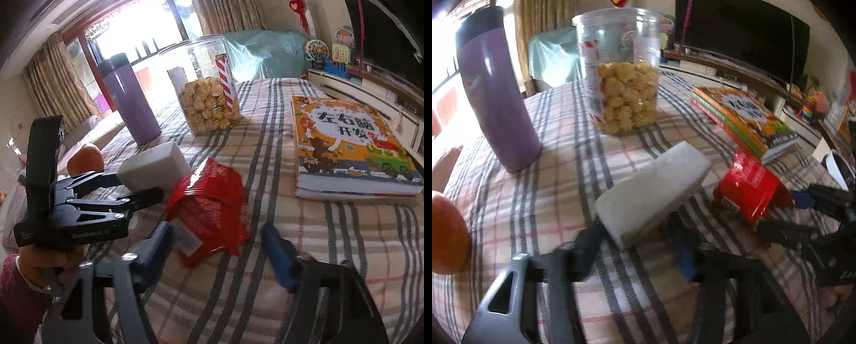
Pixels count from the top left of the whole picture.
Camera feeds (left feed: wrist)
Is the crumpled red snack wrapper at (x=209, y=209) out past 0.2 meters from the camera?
no
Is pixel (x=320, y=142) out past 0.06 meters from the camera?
yes
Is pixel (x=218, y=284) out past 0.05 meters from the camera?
yes
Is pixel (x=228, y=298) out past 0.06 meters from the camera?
yes
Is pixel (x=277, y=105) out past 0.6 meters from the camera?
no
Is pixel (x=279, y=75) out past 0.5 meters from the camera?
yes
